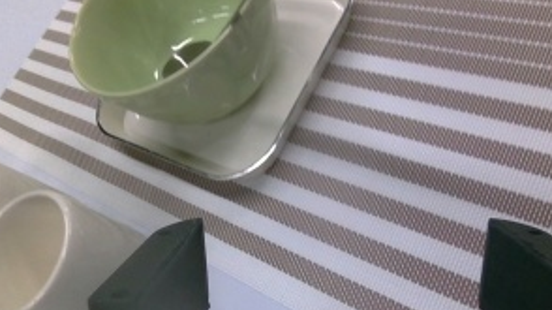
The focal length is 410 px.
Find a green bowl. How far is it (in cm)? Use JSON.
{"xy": [164, 49], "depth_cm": 27.2}
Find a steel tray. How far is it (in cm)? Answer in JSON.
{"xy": [286, 96], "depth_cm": 24.7}
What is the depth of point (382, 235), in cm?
20.0
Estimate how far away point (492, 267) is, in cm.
9.4
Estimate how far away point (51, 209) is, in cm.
19.7
